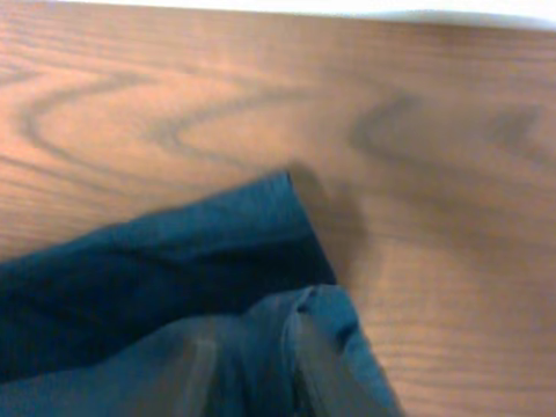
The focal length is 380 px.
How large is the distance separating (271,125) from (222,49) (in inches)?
2.73

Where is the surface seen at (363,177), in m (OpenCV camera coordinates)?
(0.055, -0.020, 0.247)

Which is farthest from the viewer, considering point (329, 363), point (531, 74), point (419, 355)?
point (531, 74)

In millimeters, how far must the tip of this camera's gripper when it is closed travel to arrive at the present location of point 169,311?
156

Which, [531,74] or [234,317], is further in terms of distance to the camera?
[531,74]

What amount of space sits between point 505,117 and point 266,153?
0.156 meters

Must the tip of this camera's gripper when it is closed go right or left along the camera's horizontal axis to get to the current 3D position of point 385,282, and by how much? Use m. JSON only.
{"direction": "right", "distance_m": 0.072}

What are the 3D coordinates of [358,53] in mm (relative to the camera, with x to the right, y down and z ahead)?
(55, -107, 263)

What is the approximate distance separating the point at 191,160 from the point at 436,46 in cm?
18.4

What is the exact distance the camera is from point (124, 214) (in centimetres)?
25.0

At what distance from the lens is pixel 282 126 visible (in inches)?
10.08

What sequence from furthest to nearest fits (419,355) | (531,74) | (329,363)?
(531,74) → (419,355) → (329,363)

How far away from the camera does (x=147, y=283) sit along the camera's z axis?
0.236 m

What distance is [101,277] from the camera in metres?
0.237

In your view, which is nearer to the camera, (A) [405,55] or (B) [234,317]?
(B) [234,317]

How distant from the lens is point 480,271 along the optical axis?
23.5cm

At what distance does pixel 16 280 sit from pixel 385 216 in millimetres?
246

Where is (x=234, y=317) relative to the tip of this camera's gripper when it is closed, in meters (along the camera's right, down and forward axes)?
(-0.020, 0.033, 0.135)

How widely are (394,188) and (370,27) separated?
0.116m

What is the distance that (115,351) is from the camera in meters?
0.232

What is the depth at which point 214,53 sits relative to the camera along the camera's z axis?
0.879 ft

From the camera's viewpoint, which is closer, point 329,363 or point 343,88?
point 329,363

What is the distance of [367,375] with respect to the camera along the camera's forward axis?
0.224m

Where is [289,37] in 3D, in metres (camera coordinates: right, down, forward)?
(0.007, -0.122, 0.267)

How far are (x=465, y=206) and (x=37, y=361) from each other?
0.289m

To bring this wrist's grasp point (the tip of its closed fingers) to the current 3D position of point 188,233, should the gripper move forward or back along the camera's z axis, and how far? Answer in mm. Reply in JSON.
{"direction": "forward", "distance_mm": 146}

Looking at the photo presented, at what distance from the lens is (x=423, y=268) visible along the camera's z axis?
23.6 cm
